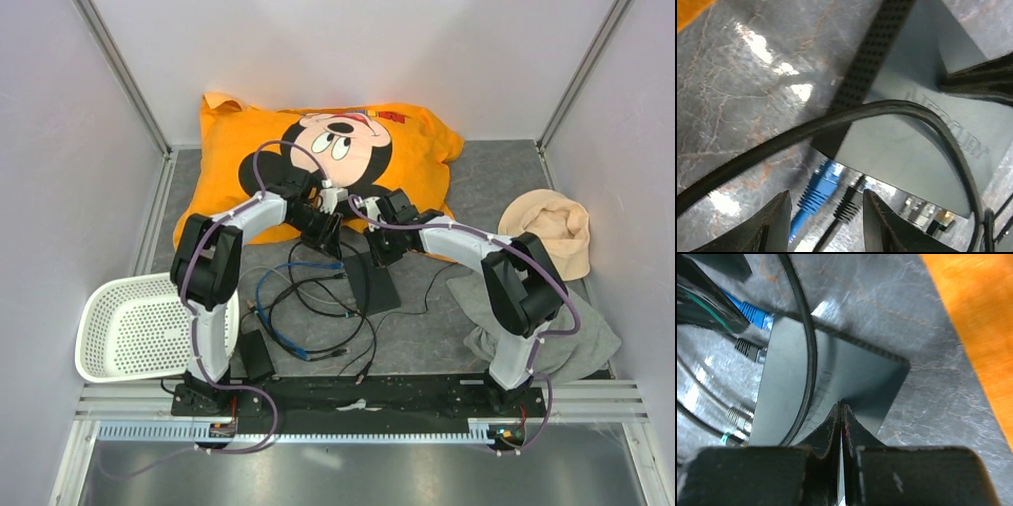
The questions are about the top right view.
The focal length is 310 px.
- How far must the end effector move forward until its tips are level with the blue plug at (816, 194)?
- 14 mm
- How far must the end effector move forward until its tips are level with the black plug at (849, 202)?
[A] 39 mm
[B] 19 mm
- B
- The black plug at (849, 202) - right of the hand or not?
[A] Yes
[B] No
- A
